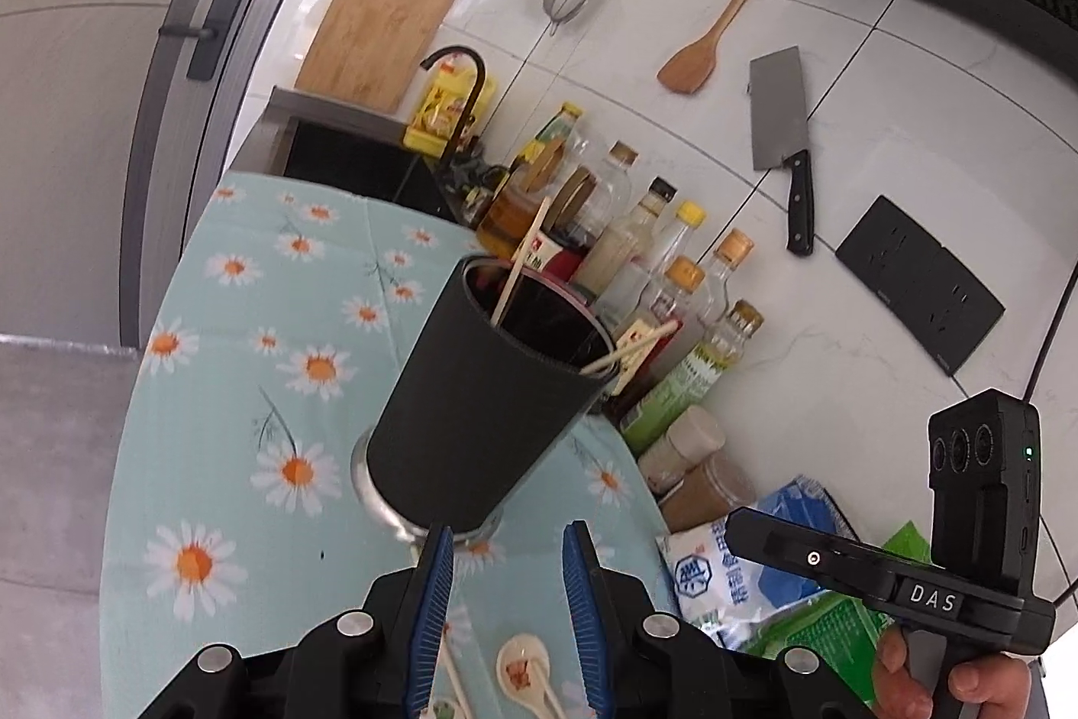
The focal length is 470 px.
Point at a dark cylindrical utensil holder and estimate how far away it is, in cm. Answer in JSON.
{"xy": [480, 403], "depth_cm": 23.7}
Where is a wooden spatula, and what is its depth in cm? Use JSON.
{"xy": [692, 65], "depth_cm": 51.1}
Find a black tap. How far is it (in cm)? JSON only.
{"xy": [480, 68], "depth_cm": 78.0}
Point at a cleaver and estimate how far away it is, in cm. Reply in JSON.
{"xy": [777, 85], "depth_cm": 40.0}
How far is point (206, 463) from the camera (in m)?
0.259
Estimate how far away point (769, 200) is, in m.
0.442
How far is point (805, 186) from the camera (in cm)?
38.6
